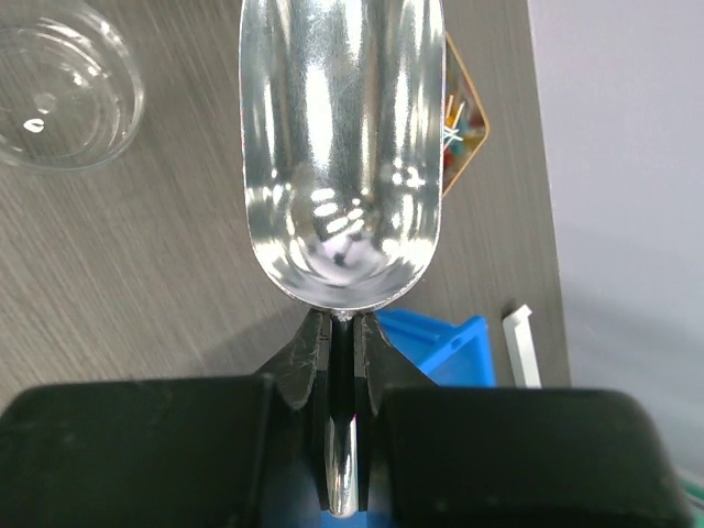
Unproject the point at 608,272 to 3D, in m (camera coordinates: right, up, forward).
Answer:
(0.344, -0.012, 0.576)

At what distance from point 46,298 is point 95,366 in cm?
5.3

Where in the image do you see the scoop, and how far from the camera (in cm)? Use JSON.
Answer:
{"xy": [341, 165], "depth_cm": 12.0}

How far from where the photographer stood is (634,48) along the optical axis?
0.449m

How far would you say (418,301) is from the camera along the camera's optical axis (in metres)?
0.457

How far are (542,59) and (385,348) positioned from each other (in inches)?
21.60

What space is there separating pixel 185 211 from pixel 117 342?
0.325 feet

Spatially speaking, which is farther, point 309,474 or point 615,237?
point 615,237

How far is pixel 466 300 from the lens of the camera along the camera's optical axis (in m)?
0.507

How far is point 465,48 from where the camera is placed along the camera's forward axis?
45.2 cm

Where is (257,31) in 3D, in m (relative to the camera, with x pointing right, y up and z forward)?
(-0.026, 0.062, 0.115)

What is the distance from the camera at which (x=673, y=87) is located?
43.9 centimetres

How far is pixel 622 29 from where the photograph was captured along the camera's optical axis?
451 mm

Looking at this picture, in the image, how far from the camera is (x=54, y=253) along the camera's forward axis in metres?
0.258

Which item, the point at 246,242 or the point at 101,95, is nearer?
the point at 101,95

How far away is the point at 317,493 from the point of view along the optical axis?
0.096 meters

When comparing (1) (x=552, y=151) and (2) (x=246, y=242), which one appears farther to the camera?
(1) (x=552, y=151)

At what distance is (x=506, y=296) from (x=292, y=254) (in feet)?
1.596
